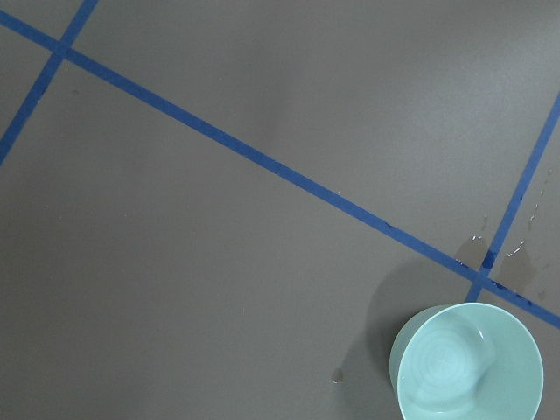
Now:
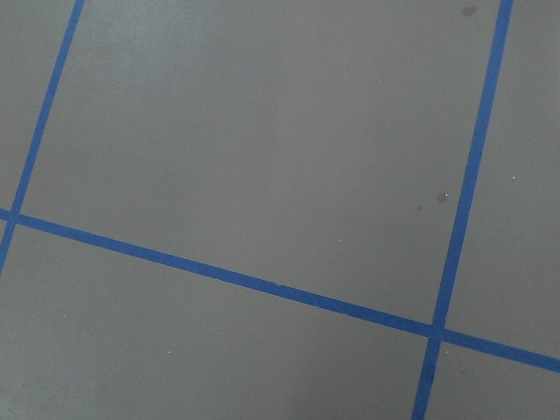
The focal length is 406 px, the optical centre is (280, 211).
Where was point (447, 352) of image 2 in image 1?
[68, 71]
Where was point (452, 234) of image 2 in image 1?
out of view
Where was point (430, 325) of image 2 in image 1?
[60, 44]
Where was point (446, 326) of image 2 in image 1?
[75, 48]
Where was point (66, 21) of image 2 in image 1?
out of view
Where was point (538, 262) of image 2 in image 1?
[178, 13]
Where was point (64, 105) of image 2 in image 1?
out of view
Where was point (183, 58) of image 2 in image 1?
out of view
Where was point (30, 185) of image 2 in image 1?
out of view
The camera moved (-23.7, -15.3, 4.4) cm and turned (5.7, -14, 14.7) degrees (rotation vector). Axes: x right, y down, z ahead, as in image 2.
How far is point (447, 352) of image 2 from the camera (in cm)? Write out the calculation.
In image 1: (68, 71)
Lens distortion: small
Corrected for the turn = (68, 71) rotated by (-5.7, 14, -14.7) degrees = (165, 165)
Shift in x = 165 - 447 = -282 px
Pixels from centre = 165 - 280 = -115 px
Depth = (focal length · move right - pixels from centre · move ahead) / shift = (406 · (-23.7) - (-115) · 4.4) / (-282) = (-9622.2 - (-506)) / (-282) = -9116.2 / (-282) = 32.3 cm
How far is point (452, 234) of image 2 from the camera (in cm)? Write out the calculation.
In image 1: out of view, so can't triangulate
Depth by eye ≈ 33.1 cm
